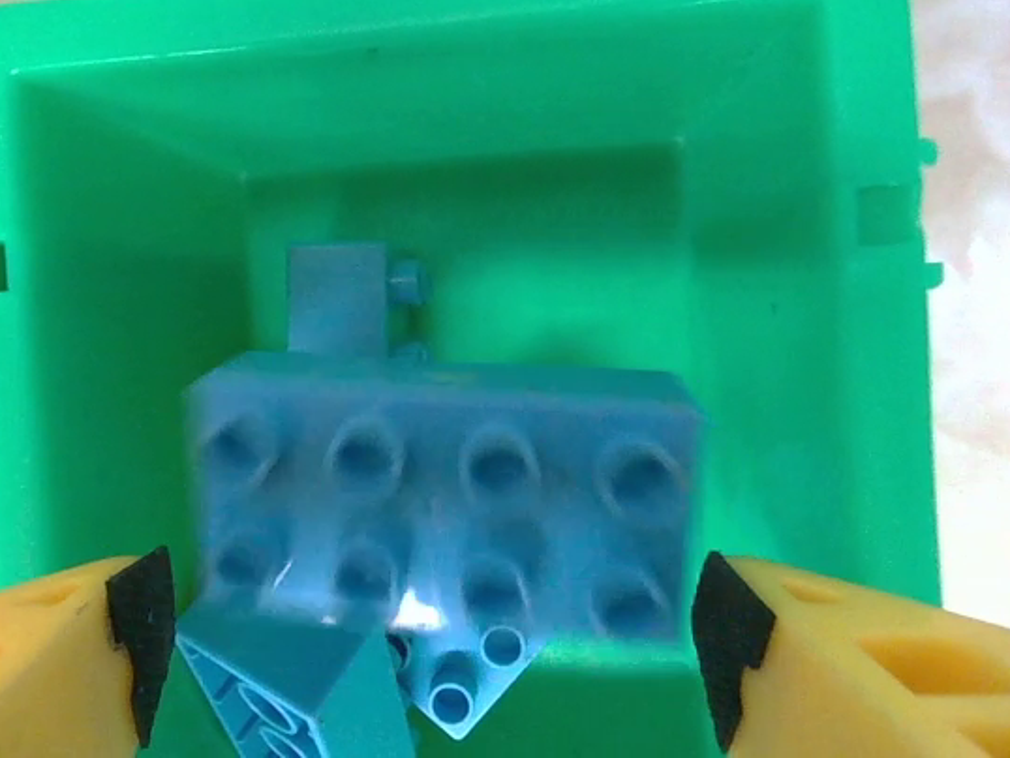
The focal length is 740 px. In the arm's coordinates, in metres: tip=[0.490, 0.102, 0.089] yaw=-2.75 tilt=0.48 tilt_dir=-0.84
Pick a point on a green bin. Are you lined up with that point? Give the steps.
Green bin: pixel (644, 152)
Spot straight below the gripper: (440, 574)
Error right in the image ≈ 0.035 m
Error up in the image ≈ 0.071 m
Image right, in the arm's axes = (cos(yaw), sin(yaw)) = (cos(-2.75), sin(-2.75)) = (-0.924, -0.382)
Image up, in the arm's axes = (-sin(yaw), cos(yaw)) = (0.382, -0.924)
Move = error right * image right + error up * image up = 0.035 * (-0.924, -0.382) + 0.071 * (0.382, -0.924) = (-0.005, -0.079) m
New position = tip + move = (0.490, 0.102) + (-0.005, -0.079) = (0.485, 0.023) m
Distance to move = sqrt((-0.005)^2 + (-0.079)^2) = 0.079 m
Lined up (within 0.02 m)? 0.079 >= 0.02, so no
